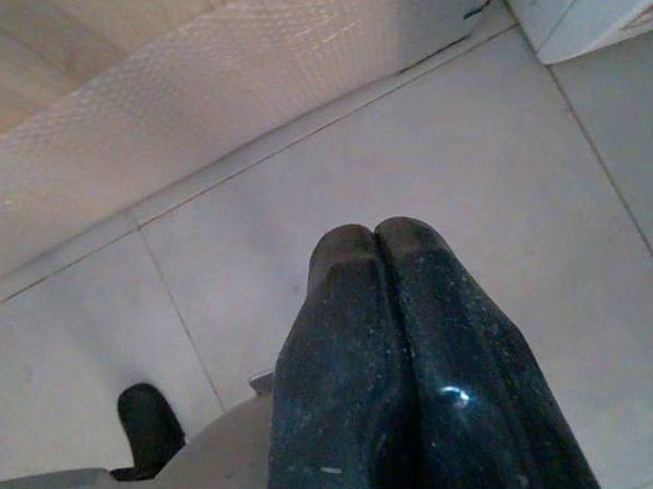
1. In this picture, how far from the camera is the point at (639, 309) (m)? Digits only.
0.590
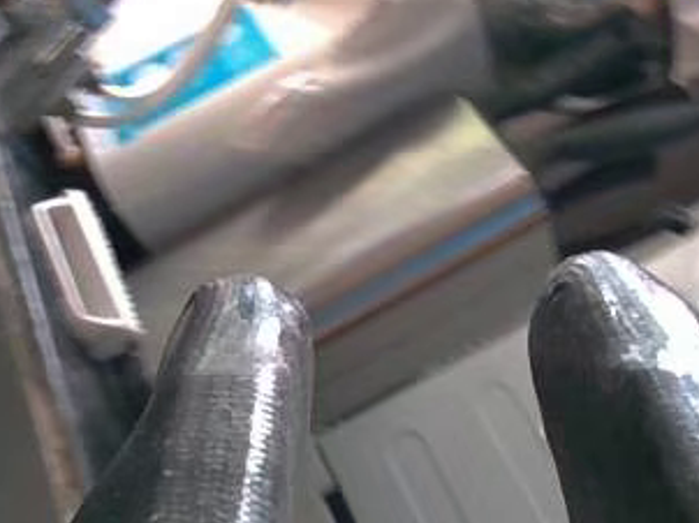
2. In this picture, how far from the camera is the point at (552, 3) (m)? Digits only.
0.523
